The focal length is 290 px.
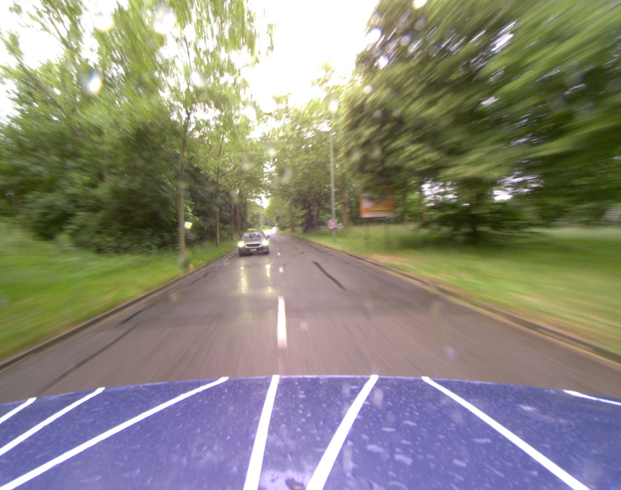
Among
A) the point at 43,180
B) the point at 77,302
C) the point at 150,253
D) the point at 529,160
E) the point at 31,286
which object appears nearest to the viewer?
the point at 77,302

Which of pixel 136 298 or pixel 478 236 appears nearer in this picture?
pixel 136 298

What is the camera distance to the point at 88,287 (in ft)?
26.8

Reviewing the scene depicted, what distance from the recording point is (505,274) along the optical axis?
8019mm

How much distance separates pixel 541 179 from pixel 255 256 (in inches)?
539

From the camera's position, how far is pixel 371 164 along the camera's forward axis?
39.6ft

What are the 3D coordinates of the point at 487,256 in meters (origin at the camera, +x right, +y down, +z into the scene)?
(6.04, 0.37, 10.97)

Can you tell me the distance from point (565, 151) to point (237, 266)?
37.0ft

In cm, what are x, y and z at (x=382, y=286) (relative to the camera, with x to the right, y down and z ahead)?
(202, 116, 878)

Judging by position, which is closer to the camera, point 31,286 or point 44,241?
point 31,286

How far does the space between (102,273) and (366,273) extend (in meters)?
9.49

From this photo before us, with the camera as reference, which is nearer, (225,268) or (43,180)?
(225,268)

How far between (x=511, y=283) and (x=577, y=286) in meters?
1.15

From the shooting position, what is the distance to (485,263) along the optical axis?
32.4 feet

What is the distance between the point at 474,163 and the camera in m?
8.87

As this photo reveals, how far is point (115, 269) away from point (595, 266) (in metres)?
14.6

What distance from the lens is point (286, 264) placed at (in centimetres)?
1402

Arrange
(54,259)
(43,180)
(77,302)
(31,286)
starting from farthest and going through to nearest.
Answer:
(43,180) > (54,259) > (31,286) > (77,302)

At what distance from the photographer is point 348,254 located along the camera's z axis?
16.6m

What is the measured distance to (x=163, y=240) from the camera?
1838 centimetres

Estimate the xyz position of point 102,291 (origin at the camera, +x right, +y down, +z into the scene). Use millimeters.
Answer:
(-5651, 1268, 7362)

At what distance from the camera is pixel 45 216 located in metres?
13.7

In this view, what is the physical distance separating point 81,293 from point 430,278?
9.36 meters
